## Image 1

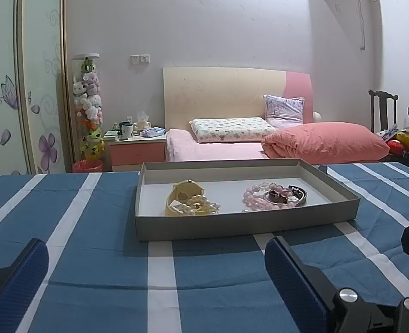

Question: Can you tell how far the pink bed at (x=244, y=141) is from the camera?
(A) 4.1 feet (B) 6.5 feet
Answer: (B)

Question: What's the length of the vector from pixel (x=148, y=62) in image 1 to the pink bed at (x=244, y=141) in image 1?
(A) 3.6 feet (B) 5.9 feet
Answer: (A)

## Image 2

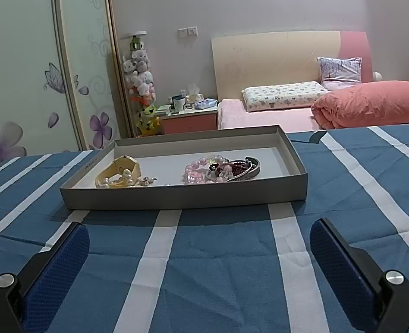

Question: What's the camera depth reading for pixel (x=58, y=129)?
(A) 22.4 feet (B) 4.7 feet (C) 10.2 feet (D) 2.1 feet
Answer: (B)

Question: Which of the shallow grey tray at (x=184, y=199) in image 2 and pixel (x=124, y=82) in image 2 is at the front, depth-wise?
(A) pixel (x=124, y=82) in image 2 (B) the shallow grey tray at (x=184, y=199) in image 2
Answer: (B)

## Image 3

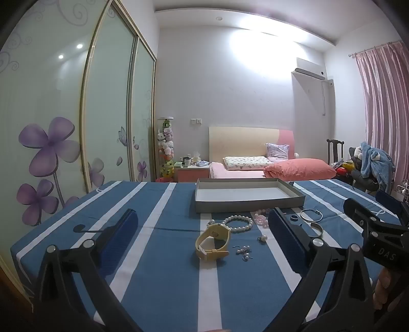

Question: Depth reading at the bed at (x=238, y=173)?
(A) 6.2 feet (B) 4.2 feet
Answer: (A)

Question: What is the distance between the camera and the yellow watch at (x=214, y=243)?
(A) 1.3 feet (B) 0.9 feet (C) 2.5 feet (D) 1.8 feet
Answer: (B)

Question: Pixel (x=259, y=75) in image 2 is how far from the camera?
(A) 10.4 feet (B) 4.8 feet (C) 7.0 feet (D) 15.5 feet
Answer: (C)

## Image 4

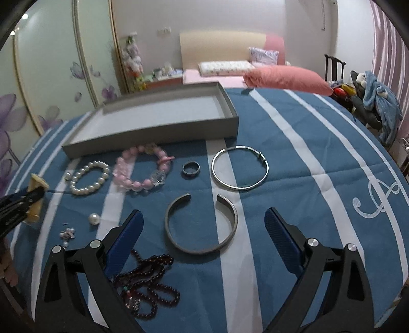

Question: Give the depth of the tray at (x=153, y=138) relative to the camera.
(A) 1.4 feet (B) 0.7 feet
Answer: (B)

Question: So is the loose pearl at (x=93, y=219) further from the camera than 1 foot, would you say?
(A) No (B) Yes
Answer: (A)

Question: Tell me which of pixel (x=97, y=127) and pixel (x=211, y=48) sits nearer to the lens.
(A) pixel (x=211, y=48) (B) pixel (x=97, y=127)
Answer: (B)

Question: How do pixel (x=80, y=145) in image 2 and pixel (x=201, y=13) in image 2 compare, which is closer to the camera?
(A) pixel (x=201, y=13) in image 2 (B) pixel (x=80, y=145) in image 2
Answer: (B)

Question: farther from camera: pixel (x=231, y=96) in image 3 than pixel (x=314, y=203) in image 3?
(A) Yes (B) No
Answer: (A)

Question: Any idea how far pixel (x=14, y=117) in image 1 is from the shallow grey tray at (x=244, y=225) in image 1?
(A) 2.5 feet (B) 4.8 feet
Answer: (B)

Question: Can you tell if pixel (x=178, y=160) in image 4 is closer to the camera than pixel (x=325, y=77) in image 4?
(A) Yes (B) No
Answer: (A)

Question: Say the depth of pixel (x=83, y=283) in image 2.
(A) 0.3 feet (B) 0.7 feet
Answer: (B)

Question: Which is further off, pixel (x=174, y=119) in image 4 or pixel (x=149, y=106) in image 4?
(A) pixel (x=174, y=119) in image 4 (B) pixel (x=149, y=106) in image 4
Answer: (B)

